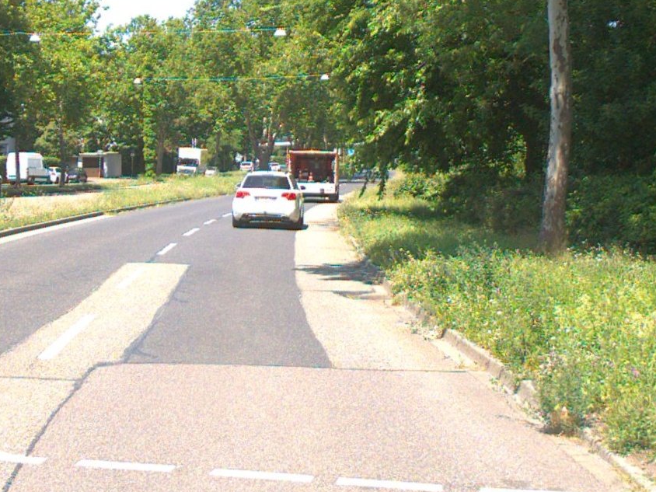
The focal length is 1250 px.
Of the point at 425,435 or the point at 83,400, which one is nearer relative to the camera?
the point at 425,435

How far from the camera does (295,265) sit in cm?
1891

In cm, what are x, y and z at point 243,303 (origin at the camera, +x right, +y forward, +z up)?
(-92, 1366, -60)

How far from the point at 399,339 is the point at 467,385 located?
2.36 metres

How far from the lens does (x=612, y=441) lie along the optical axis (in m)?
6.99

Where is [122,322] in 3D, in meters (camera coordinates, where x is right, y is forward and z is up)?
(-1.94, 11.79, -0.69)

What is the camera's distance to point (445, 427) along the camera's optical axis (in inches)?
290

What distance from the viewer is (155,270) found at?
1742 centimetres

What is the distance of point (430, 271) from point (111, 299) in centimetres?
352

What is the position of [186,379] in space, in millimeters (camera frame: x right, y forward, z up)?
(-976, 8704, -882)

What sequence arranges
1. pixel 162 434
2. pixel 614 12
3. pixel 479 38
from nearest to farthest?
pixel 162 434 < pixel 614 12 < pixel 479 38

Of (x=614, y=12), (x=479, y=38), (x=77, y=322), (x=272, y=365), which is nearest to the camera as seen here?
(x=272, y=365)

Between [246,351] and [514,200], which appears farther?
[514,200]

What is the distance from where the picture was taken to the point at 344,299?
14.5 metres

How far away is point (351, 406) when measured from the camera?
7.82 meters

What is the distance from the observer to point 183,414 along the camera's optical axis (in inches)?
296

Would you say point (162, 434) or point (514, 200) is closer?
point (162, 434)

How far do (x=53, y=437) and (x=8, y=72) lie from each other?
6101 cm

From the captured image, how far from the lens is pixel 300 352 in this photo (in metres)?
10.2

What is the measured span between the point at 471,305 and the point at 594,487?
5.18 m

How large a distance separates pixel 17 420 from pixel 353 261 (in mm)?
12890

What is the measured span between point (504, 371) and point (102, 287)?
6.93 m

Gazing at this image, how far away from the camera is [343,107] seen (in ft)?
101
